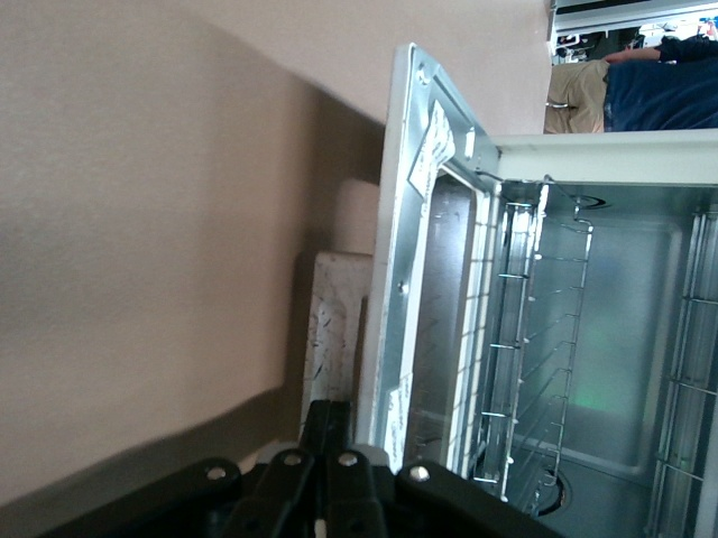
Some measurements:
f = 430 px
point (x=607, y=324) vs point (x=113, y=365) closest ... point (x=113, y=365)
point (x=404, y=356) vs point (x=462, y=210) nearer ... point (x=404, y=356)
farther from camera (point (x=109, y=434) vs point (x=307, y=124)) ... point (x=307, y=124)
depth of point (x=261, y=87) ... 153 millimeters
